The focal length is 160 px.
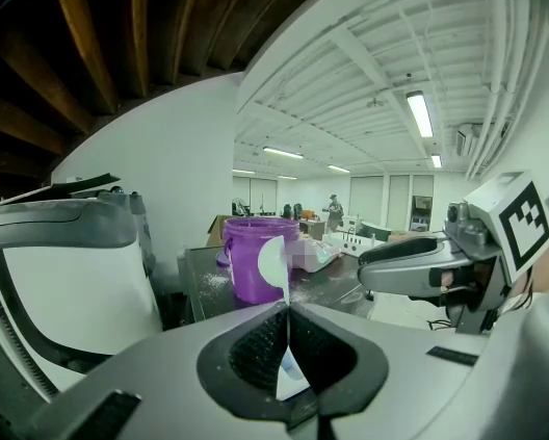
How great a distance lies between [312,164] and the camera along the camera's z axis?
199.11 inches

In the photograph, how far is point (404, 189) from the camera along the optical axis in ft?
14.353

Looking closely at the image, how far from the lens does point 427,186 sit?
12.295ft

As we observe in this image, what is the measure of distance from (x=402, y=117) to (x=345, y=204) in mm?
3844

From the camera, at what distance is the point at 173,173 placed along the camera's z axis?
1.311m

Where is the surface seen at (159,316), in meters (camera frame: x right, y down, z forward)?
(-0.391, 0.319, 0.416)

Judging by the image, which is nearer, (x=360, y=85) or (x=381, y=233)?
(x=360, y=85)

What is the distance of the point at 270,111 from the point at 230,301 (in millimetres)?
2888

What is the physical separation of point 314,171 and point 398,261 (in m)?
5.438

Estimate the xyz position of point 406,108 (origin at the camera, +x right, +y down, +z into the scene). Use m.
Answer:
(1.759, -1.551, 1.488)

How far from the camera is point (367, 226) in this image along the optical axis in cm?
488.2

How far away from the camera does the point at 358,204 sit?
5308mm

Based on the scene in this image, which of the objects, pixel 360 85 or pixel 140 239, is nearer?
pixel 140 239

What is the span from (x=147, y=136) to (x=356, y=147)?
13.593 ft

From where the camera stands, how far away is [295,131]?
3.018 m

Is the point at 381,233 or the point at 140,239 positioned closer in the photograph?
the point at 140,239

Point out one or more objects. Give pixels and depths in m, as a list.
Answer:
- bowl (276, 260): 0.129 m

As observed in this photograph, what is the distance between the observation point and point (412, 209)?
424.9cm
